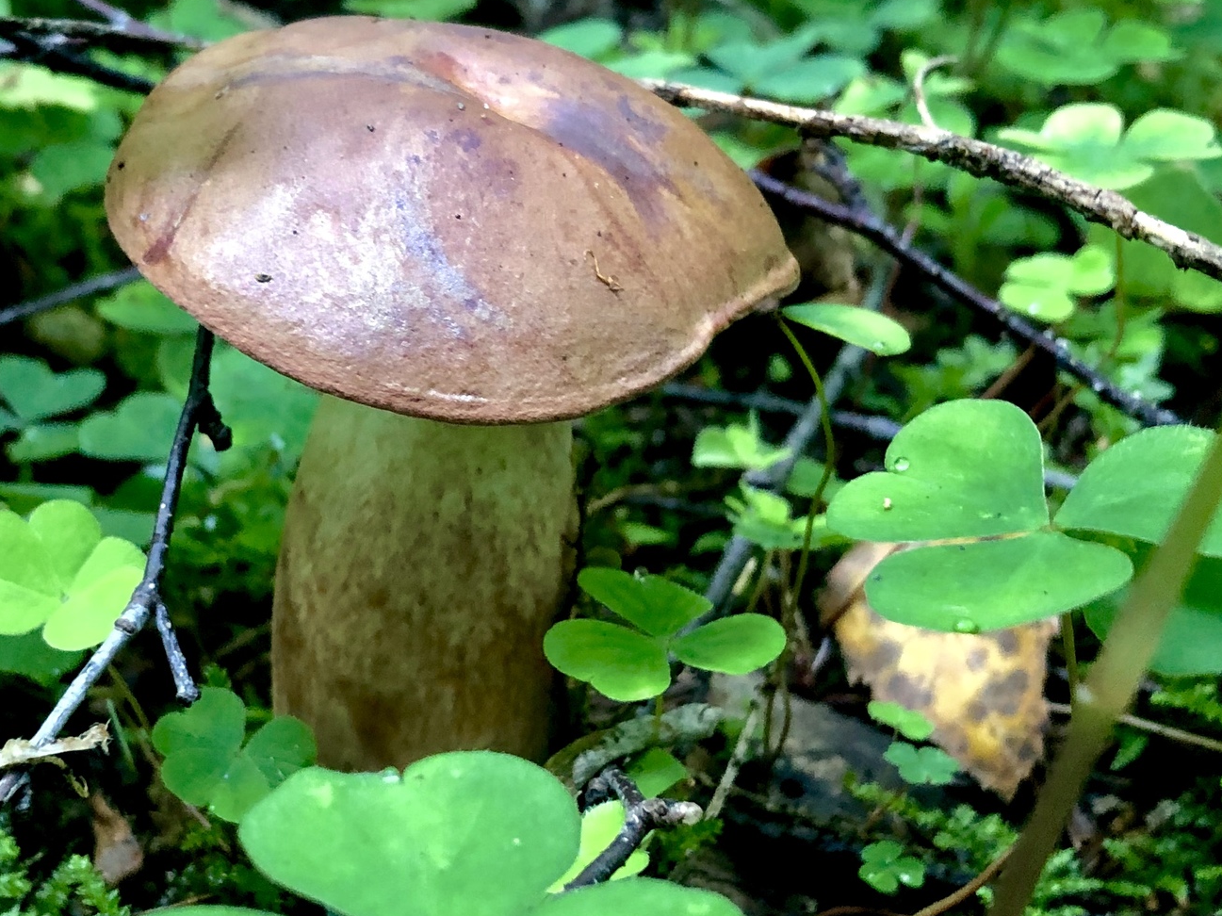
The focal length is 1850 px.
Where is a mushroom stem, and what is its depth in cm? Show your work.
Position in the image: (420, 583)
Endpoints: (382, 769), (451, 424)
Apparent size = √((451 - 382)² + (769 - 424)²) = 352 px
True size ≈ 4.8 cm
Distance from the camera = focal length × true size / apparent size = 1850 × 4.8 / 352 = 25.2 cm
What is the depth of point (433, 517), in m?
0.25
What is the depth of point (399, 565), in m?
0.25
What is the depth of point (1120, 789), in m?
0.27
